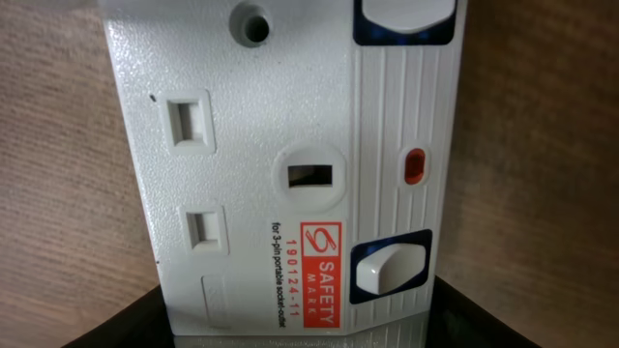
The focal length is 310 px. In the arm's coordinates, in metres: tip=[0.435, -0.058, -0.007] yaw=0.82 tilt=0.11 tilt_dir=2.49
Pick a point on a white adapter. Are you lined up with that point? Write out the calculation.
White adapter: pixel (286, 93)
Going straight down, the gripper lands at: (306, 280)
Gap right in the picture ≈ -0.003 m
Gap up in the picture ≈ 0.059 m
Picture right, in the arm's axes = (cos(yaw), sin(yaw)) = (cos(0.82), sin(0.82)) = (0.682, 0.731)
Picture up, in the arm's axes = (-sin(yaw), cos(yaw)) = (-0.731, 0.682)
Move = gap right * picture right + gap up * picture up = -0.003 * (0.682, 0.731) + 0.059 * (-0.731, 0.682) = (-0.045, 0.038) m
New position = tip + move = (0.435, -0.058) + (-0.045, 0.038) = (0.390, -0.020) m
Length of the move = sqrt((-0.045)^2 + 0.038^2) = 0.059 m
Lined up (within 0.02 m)? 0.059 >= 0.02, so no
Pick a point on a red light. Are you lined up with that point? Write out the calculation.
Red light: pixel (416, 158)
Going straight down, the gripper lands at: (306, 280)
Gap right in the picture ≈ 0.021 m
Gap up in the picture ≈ 0.047 m
Picture right, in the arm's axes = (cos(yaw), sin(yaw)) = (cos(0.82), sin(0.82)) = (0.682, 0.731)
Picture up, in the arm's axes = (-sin(yaw), cos(yaw)) = (-0.731, 0.682)
Move = gap right * picture right + gap up * picture up = 0.021 * (0.682, 0.731) + 0.047 * (-0.731, 0.682) = (-0.020, 0.047) m
New position = tip + move = (0.435, -0.058) + (-0.020, 0.047) = (0.415, -0.011) m
Length of the move = sqrt((-0.020)^2 + 0.047^2) = 0.051 m
Lined up (within 0.02 m)? 0.051 >= 0.02, so no
